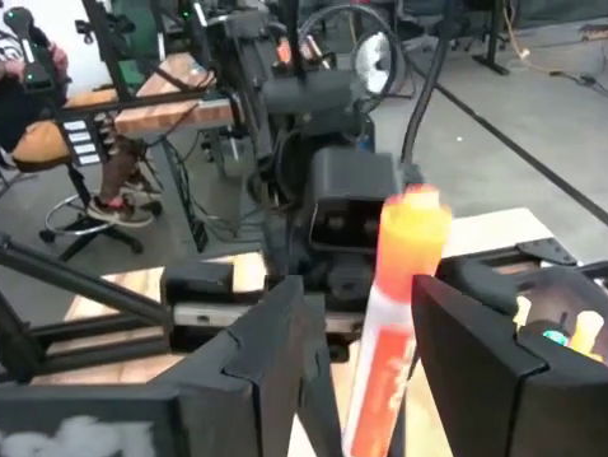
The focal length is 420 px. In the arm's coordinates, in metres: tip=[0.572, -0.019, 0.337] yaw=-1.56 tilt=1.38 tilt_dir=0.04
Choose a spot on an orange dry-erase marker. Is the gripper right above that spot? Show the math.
Orange dry-erase marker: pixel (415, 220)
Where the gripper would land: (375, 365)
Offset right in the image ~ 0.015 m
Offset up in the image ~ 0.008 m
Image right, in the arm's axes = (cos(yaw), sin(yaw)) = (cos(-1.56), sin(-1.56)) = (0.011, -1.000)
Image up, in the arm's axes = (-sin(yaw), cos(yaw)) = (1.000, 0.011)
Move = offset right * image right + offset up * image up = 0.015 * (0.011, -1.000) + 0.008 * (1.000, 0.011) = (0.008, -0.015) m
New position = tip + move = (0.572, -0.019) + (0.008, -0.015) = (0.580, -0.034) m
Distance to move = sqrt(0.008**2 + (-0.015)**2) = 0.017 m
Lined up (within 0.02 m)? 0.017 < 0.02, so yes
